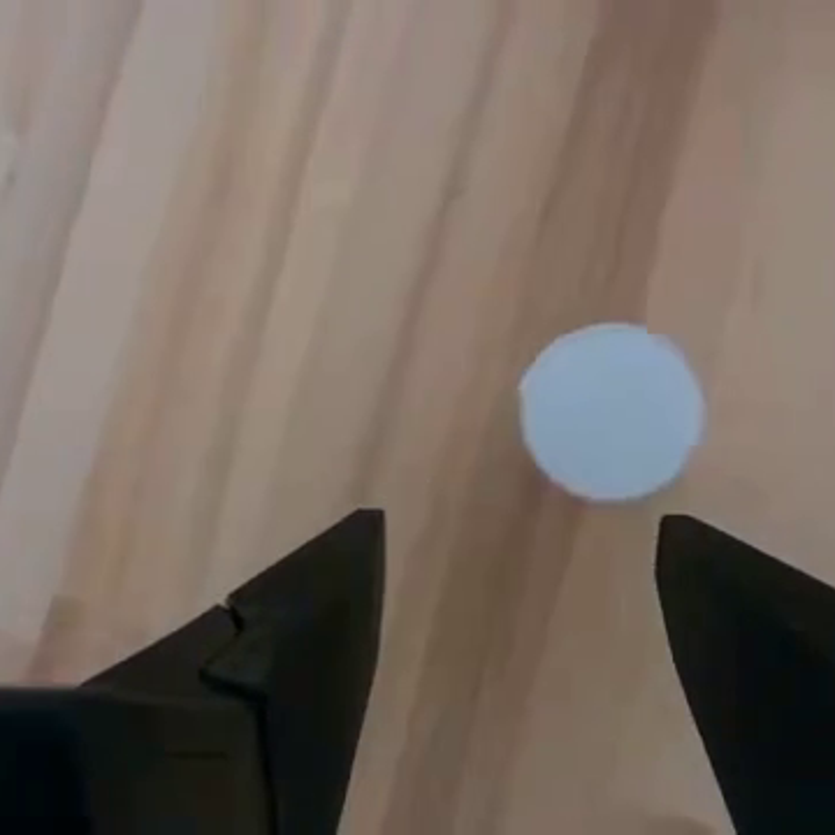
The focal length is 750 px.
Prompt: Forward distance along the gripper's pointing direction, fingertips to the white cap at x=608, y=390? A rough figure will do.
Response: 7 millimetres

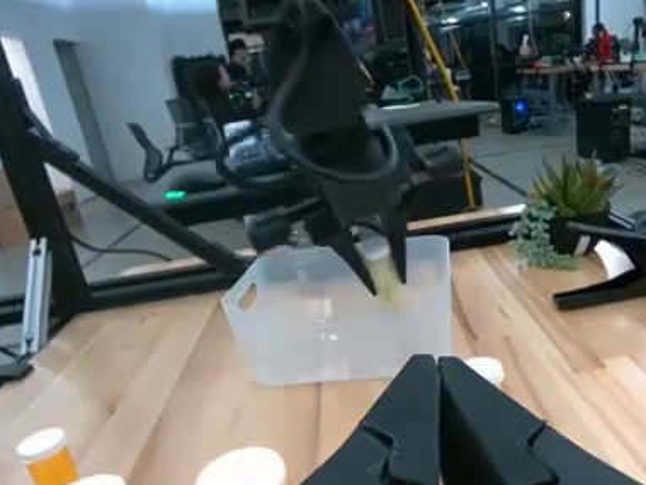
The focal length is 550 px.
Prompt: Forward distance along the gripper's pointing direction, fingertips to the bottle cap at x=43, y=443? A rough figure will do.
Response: 182 millimetres

